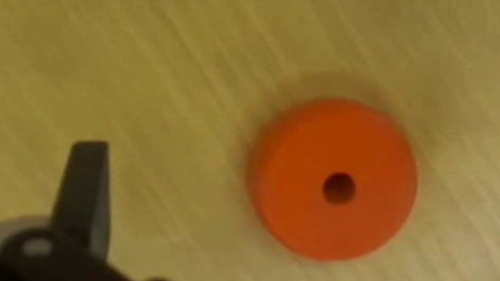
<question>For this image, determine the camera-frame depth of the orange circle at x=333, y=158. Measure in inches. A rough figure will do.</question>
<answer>~7 in.</answer>
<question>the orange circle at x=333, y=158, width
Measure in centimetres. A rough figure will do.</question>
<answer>~4 cm.</answer>
